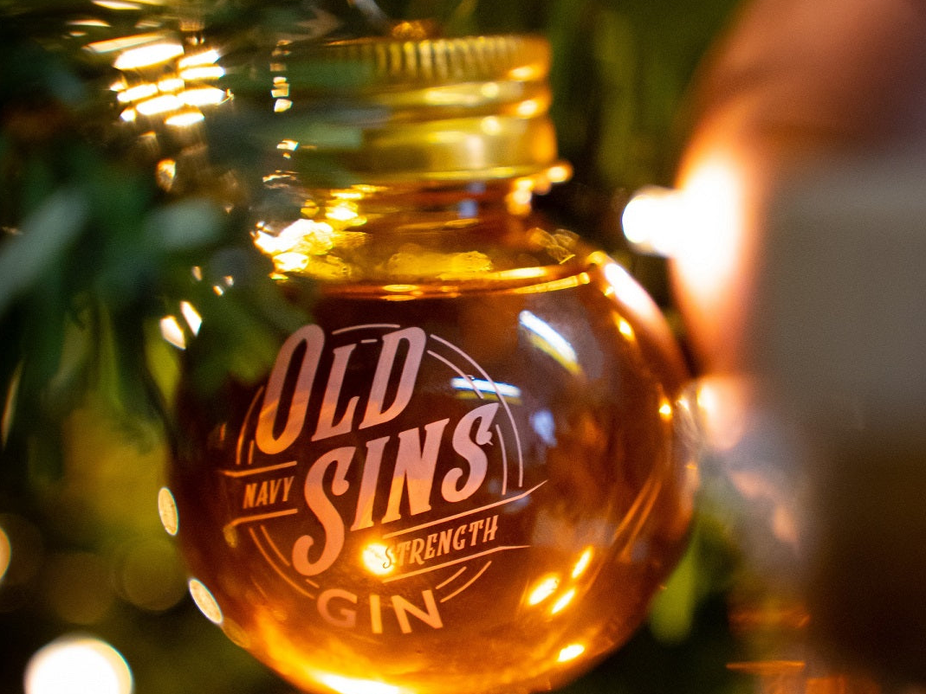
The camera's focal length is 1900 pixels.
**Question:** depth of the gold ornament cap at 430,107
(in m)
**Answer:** Estimated at 0.202 meters.

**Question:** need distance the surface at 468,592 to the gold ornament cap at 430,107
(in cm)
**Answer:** My estimate is 5.2 centimeters.

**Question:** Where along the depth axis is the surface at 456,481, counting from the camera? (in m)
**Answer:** Its depth is about 0.201 meters.

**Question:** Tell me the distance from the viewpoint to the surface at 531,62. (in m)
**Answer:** Looks like 0.209 meters.

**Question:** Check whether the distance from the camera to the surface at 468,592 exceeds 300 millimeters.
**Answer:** no

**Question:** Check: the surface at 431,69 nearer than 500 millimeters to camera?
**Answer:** yes

